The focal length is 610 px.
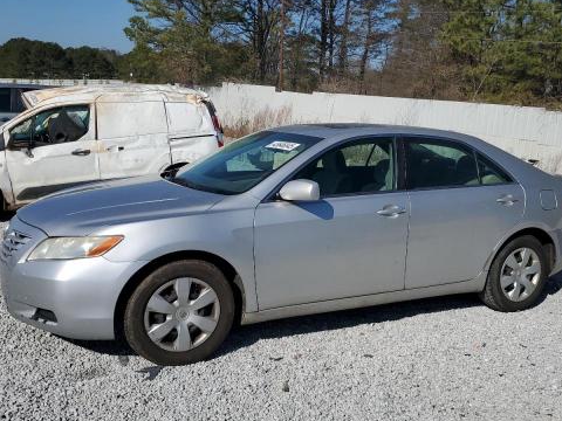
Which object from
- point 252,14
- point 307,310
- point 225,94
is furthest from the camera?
point 252,14

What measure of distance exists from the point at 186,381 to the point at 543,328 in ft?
9.82

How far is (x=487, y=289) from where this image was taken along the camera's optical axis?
5.12 m

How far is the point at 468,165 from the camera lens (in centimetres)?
505

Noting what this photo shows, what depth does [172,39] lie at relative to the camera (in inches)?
1541

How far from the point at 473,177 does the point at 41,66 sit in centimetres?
7183

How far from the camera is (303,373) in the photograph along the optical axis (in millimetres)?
3968

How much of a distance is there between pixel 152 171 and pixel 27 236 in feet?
15.3

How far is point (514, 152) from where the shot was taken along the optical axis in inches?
502

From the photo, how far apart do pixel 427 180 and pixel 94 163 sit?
5147mm

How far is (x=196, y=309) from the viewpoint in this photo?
13.0ft

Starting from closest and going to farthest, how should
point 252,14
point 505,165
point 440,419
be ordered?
point 440,419
point 505,165
point 252,14

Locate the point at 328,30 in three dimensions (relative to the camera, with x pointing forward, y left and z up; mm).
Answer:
(39846, -3101, 11693)

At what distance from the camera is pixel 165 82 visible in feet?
139

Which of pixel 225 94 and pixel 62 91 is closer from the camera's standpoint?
pixel 62 91

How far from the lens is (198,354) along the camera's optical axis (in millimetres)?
3990

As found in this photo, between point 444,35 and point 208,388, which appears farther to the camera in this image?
point 444,35

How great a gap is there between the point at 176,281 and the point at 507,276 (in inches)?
114

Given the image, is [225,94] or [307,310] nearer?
[307,310]

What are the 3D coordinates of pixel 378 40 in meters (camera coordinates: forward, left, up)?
(37.76, -6.06, 10.53)

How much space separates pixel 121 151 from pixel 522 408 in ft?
21.0

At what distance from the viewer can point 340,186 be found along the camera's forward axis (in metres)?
4.49

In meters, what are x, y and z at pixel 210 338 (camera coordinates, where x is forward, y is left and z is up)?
(4.01, 0.47, -0.85)
